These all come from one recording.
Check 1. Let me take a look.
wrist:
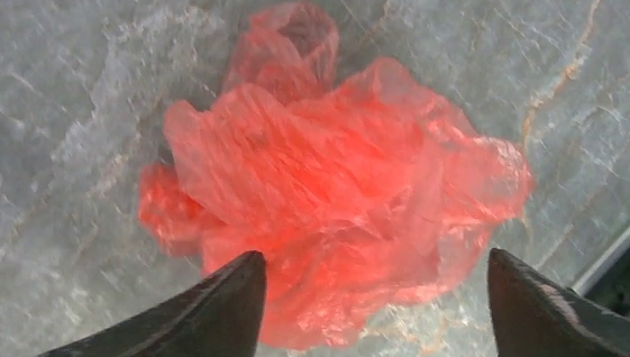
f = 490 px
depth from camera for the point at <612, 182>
31.5 cm
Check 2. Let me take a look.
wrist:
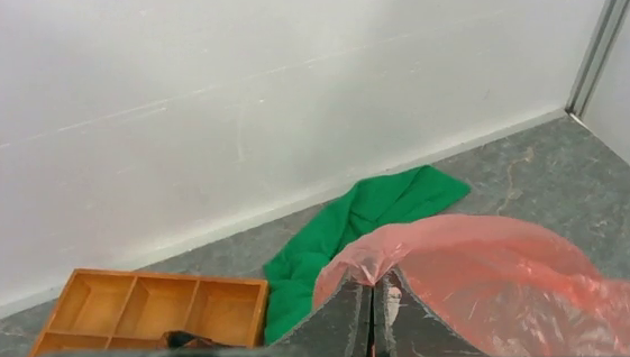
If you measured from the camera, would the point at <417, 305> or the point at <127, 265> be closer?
the point at <417, 305>
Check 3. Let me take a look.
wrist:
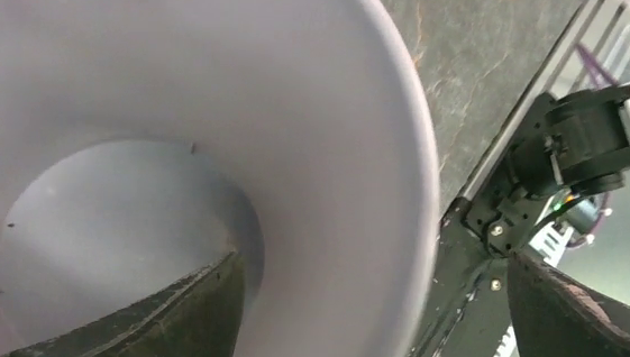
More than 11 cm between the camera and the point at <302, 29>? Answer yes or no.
yes
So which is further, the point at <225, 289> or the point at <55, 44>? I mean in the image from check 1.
the point at <55, 44>
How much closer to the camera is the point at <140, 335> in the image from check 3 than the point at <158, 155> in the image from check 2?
55.6 cm
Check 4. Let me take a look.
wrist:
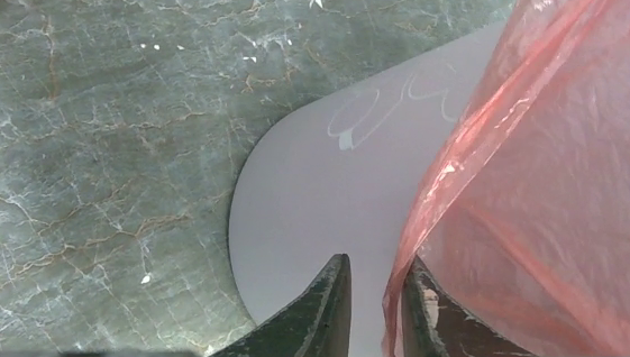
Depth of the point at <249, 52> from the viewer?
32.6 cm
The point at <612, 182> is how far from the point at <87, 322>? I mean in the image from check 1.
32.9 cm
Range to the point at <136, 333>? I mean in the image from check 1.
8.9 cm
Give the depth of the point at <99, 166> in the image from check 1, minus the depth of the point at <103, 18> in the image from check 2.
-27.9 cm
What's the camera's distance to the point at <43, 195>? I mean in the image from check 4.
26.0 cm
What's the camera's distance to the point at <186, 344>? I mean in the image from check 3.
10.6 cm
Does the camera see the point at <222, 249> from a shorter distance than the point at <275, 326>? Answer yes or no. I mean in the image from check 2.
no
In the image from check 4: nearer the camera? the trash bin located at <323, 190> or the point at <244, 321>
the trash bin located at <323, 190>
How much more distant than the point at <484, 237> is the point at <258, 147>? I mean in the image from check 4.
18.4 cm
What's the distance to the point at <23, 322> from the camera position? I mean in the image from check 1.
23.1 cm
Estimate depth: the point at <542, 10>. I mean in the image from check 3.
56.8 cm
